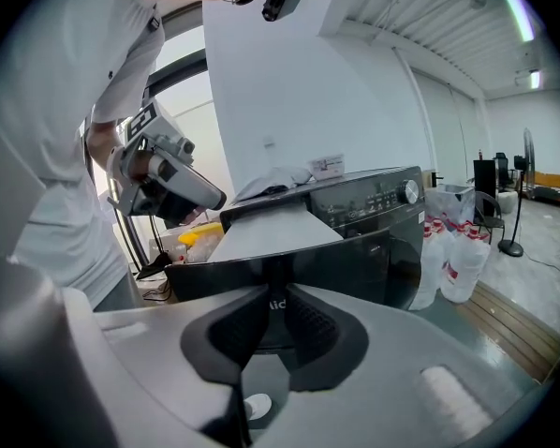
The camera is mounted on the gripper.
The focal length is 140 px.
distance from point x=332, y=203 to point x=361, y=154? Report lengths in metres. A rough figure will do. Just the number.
1.12
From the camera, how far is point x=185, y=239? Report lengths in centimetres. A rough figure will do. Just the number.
88
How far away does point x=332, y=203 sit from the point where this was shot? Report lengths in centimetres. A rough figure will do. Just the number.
30
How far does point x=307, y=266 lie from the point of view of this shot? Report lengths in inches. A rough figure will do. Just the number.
5
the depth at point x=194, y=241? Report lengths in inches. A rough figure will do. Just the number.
35
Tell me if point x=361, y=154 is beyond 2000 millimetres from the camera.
Nope
